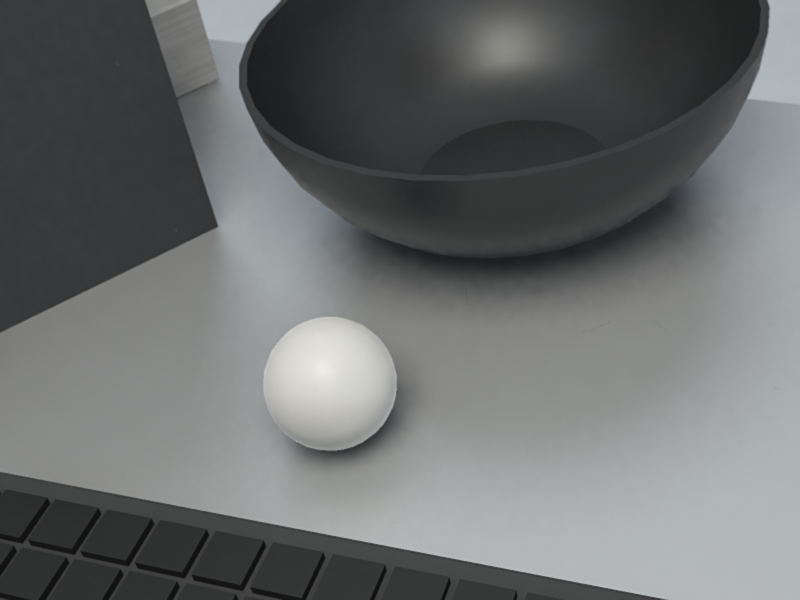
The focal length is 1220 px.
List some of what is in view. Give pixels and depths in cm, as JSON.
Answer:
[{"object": "ball", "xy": [330, 383], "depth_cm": 37.1}]

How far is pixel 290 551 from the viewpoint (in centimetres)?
34.9

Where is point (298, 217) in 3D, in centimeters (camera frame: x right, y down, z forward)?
(-4.2, -3.4, 50.2)

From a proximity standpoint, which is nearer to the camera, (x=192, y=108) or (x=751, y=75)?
(x=751, y=75)

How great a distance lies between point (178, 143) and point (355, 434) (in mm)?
159

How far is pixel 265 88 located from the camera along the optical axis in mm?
474

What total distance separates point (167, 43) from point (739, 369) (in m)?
0.317

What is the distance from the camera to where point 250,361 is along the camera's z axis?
439 millimetres

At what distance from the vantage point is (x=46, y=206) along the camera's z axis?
0.460 m

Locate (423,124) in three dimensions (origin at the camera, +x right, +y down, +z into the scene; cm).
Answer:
(1.0, -7.6, 52.6)

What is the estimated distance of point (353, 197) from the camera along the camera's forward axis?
0.406 meters

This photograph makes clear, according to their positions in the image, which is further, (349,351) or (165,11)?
(165,11)

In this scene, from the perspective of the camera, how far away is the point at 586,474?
375 millimetres

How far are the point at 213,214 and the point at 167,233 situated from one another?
0.068 feet

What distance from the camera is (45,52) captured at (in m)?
0.430

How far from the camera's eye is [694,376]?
1.307 ft

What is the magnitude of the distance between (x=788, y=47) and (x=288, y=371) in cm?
211.3

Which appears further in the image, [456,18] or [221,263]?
[456,18]
